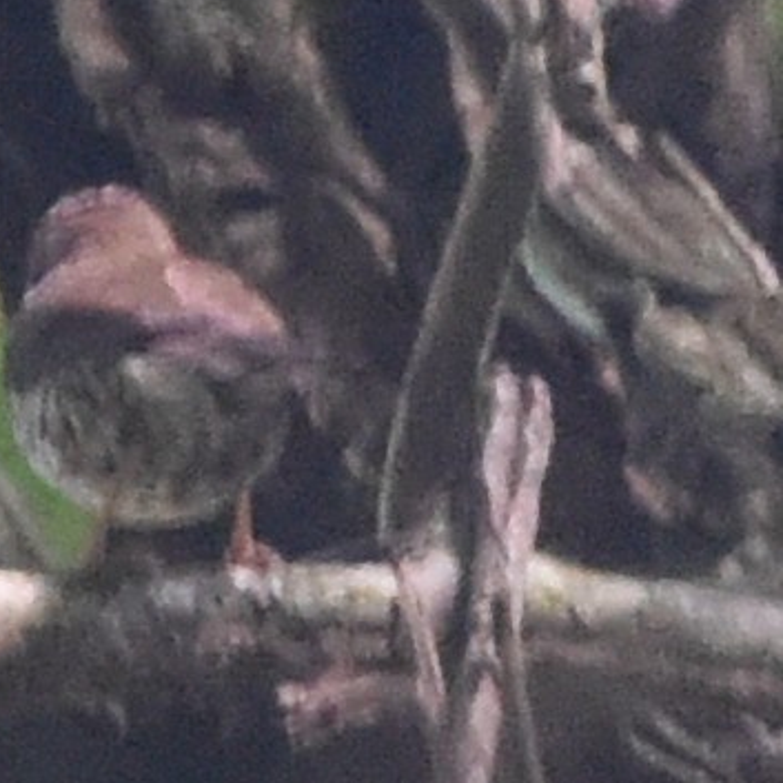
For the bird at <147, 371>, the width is 3.2 inches.
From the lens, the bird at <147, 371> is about 36.8 inches away.
